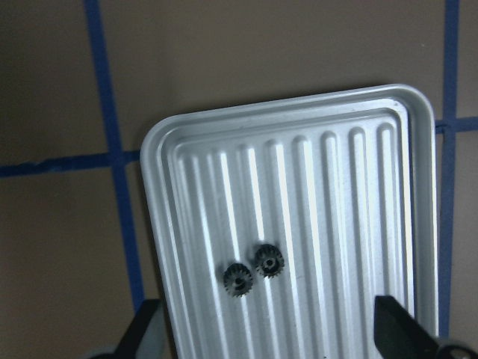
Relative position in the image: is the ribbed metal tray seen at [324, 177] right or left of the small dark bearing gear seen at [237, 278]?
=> right
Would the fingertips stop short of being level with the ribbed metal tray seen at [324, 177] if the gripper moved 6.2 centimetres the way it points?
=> yep
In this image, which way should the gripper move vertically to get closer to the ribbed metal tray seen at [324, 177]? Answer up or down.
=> up
